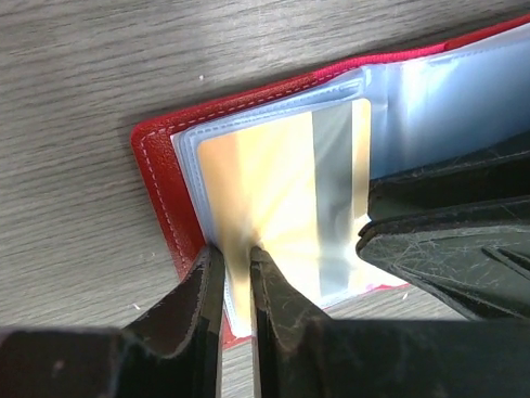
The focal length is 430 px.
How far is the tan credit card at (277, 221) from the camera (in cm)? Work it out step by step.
Physical size ≈ 5.3 cm
Edge pixels: (217, 233), (367, 205)
Apparent size = √((367 − 217)² + (233 − 205)²) = 153 px
Distance = focal length × physical size ÷ apparent size = 430 × 5.3 ÷ 153 = 14.9 cm
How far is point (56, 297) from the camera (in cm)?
14.2
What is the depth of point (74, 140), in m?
0.12
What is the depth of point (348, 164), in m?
0.14
